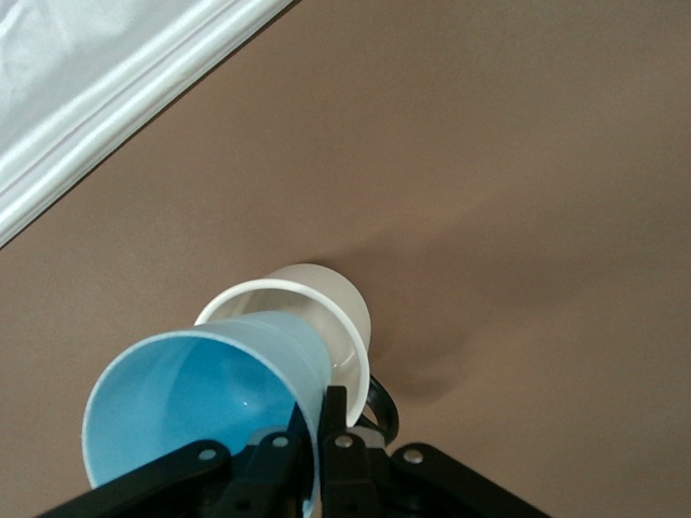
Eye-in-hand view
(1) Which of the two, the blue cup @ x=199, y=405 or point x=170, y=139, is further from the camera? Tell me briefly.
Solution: Point x=170, y=139, by depth.
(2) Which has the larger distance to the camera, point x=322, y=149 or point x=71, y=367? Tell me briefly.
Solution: Point x=71, y=367 lies farther out.
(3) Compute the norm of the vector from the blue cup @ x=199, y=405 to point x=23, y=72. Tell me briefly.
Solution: The distance is about 26.5 centimetres.
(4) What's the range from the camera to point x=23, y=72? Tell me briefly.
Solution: Depth: 28.2 centimetres.
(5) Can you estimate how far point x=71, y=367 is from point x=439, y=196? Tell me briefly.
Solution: Approximately 30.1 centimetres.
